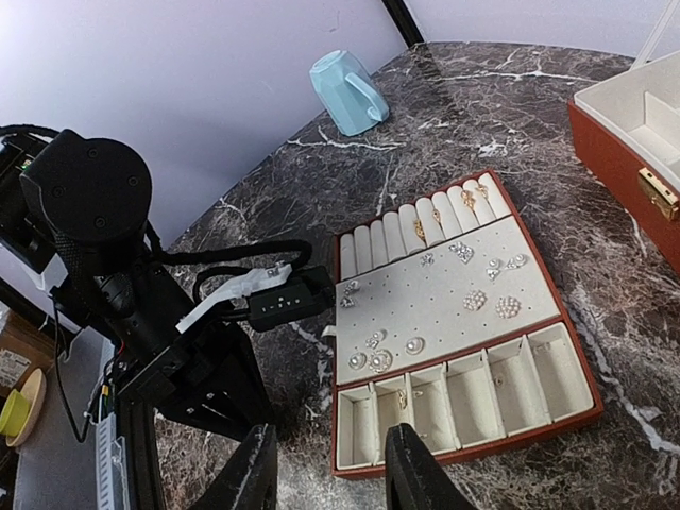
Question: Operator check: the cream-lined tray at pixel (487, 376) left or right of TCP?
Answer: Right.

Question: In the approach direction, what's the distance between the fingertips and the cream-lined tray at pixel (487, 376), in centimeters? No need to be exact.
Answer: 7 centimeters.

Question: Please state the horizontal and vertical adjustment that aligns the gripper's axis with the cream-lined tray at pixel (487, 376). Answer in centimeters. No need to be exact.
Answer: 9 centimeters to the right and 5 centimeters down.

